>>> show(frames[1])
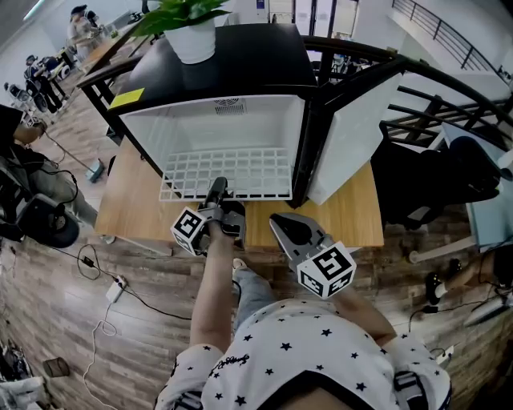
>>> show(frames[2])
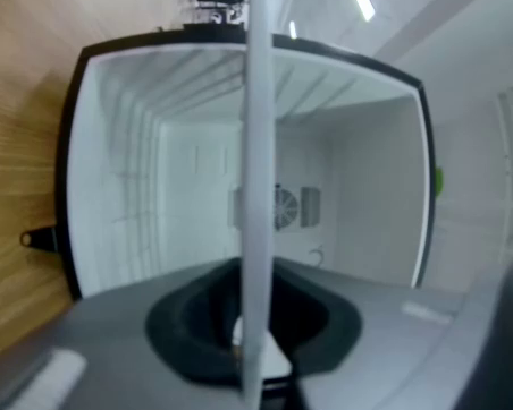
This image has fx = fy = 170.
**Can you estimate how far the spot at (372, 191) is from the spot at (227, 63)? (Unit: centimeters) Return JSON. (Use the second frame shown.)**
{"estimate_cm": 27.3}

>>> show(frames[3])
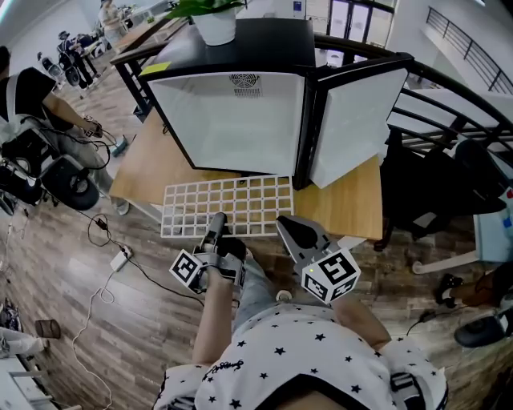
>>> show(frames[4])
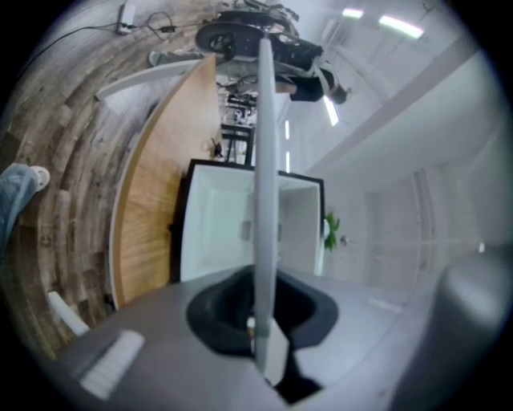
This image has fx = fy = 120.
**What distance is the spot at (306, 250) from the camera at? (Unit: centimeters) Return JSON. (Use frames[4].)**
{"estimate_cm": 38.7}

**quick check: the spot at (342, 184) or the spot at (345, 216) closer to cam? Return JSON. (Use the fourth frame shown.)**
{"estimate": "spot at (342, 184)"}

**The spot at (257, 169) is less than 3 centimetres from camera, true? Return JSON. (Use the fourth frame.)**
{"estimate": false}

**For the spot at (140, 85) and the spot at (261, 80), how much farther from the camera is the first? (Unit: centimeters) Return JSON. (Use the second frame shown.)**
{"estimate_cm": 8.2}

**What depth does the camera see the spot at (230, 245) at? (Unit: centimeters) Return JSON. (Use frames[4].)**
{"estimate_cm": 48.9}

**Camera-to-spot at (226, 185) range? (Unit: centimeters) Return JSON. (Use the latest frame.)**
{"estimate_cm": 45.3}

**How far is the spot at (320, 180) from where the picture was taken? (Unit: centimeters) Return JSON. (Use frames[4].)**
{"estimate_cm": 38.7}

